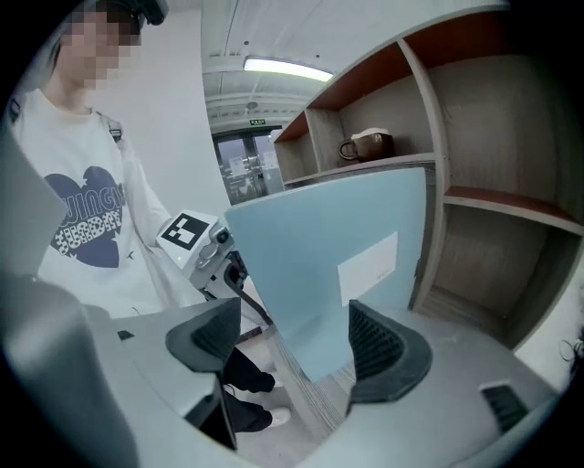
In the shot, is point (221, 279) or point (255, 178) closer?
point (221, 279)

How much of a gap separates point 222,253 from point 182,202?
68.5cm

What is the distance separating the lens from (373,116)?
286 millimetres

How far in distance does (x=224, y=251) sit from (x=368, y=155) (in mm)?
343

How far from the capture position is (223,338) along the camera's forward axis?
2.53 inches

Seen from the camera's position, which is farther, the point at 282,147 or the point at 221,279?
the point at 282,147

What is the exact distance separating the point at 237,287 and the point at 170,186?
78.1 centimetres

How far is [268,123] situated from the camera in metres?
2.72

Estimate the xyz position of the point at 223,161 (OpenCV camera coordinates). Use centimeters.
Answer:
(-173.9, -173.6, 293.9)

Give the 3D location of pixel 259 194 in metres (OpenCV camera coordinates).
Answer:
(-0.924, -1.017, 3.551)

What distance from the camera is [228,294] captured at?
0.15 m

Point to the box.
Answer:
(338, 246)

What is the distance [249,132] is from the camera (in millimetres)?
2987

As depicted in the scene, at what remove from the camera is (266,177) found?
11.584 feet

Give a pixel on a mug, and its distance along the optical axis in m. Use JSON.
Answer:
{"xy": [364, 143], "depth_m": 0.256}

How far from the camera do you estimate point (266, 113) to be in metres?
2.64

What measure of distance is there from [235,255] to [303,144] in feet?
2.11

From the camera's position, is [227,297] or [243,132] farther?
[243,132]

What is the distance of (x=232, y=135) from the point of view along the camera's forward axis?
2.82 metres
